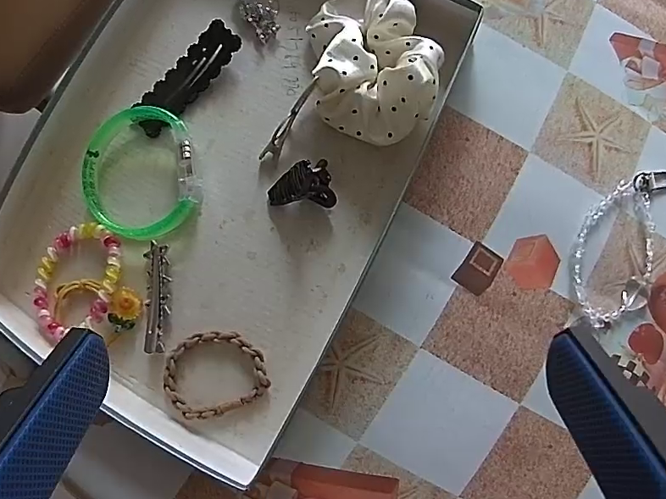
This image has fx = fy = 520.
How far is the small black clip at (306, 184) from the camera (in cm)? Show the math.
Actual size ≈ 3.0 cm
Edge pixels: (274, 184), (330, 184)
Size in the image = 330 - 274 = 56 px
Distance = focal length · actual size / size in the image = 520 · 3.0 / 56 = 27.9 cm
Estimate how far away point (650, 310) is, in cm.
26.0
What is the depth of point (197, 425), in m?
0.264
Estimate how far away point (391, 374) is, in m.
0.267
